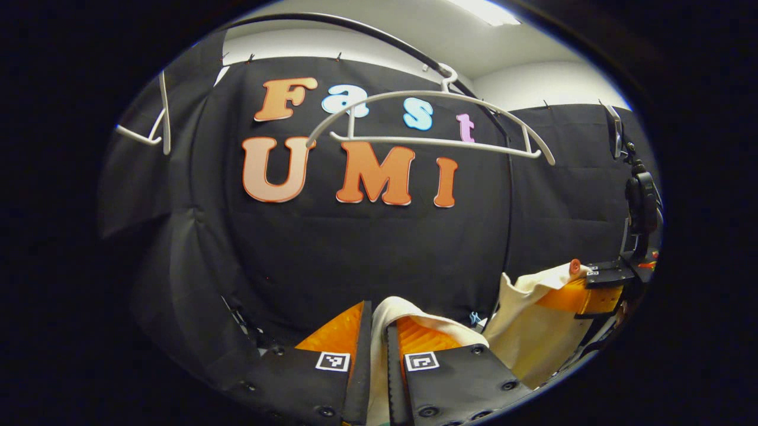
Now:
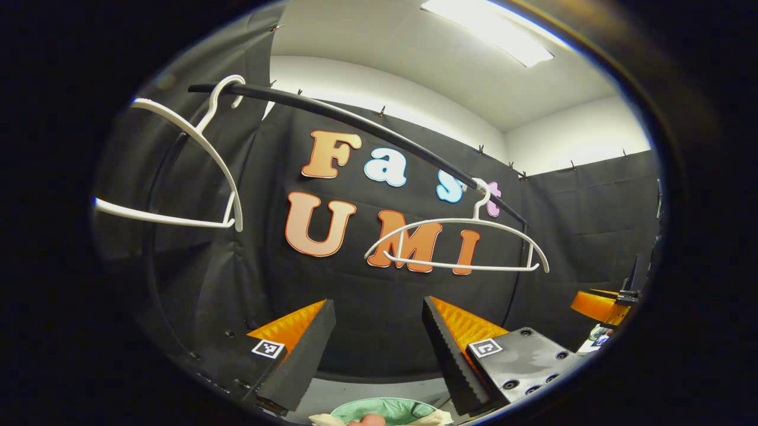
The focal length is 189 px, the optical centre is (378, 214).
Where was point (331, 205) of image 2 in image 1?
[288, 142]
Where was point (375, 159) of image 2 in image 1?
[333, 95]
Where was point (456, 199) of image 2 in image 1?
[426, 126]
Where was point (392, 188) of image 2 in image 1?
[354, 119]
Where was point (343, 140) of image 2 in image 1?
[298, 84]
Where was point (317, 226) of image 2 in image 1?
[275, 167]
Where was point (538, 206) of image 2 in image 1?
[516, 140]
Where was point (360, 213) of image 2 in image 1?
[321, 146]
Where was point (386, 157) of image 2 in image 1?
[345, 92]
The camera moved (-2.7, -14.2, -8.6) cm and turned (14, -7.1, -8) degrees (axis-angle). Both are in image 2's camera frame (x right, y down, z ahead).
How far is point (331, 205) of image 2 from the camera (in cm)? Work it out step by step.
Match in image 1: (288, 142)
Lens distortion: too large to triangulate
Depth by eye ≈ 86.1 cm
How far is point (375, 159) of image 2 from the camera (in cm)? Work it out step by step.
Match in image 1: (333, 95)
Lens distortion: too large to triangulate
Depth by eye ≈ 92.8 cm
